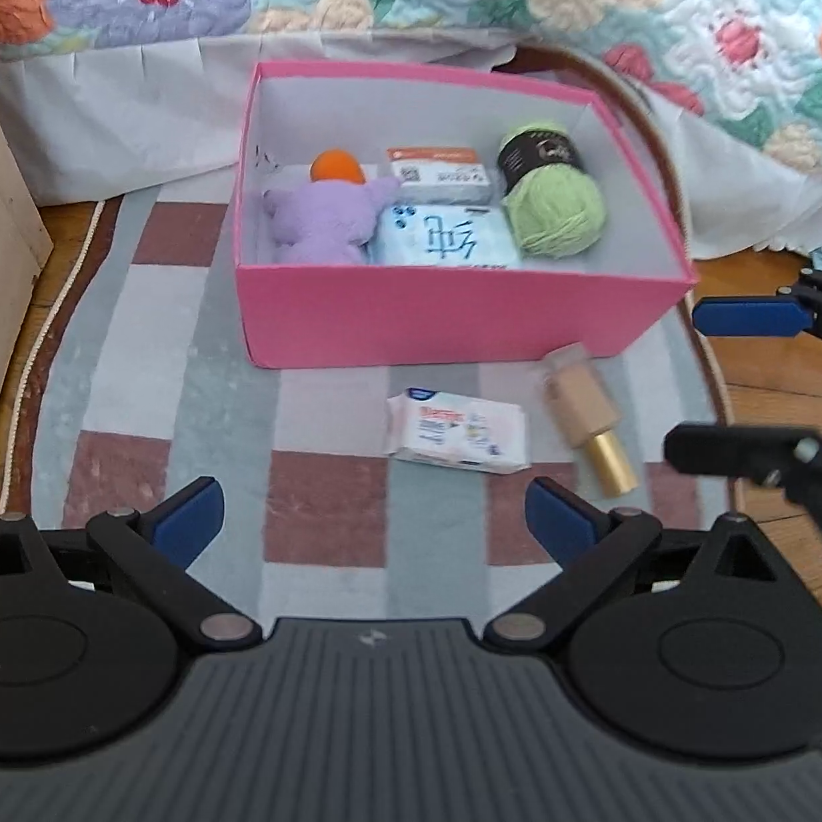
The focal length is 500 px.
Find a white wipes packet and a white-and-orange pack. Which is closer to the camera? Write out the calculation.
White wipes packet: at (455, 438), depth ≈ 29.4 cm
White-and-orange pack: at (442, 173), depth ≈ 37.9 cm
Compare the depths: 29.4 < 37.9
Answer: white wipes packet
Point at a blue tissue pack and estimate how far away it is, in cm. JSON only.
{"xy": [447, 239], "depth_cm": 36.7}
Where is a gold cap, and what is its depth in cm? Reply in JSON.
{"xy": [614, 467], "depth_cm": 29.7}
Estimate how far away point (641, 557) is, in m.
0.077
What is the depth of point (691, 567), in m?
0.069
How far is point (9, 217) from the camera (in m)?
0.272
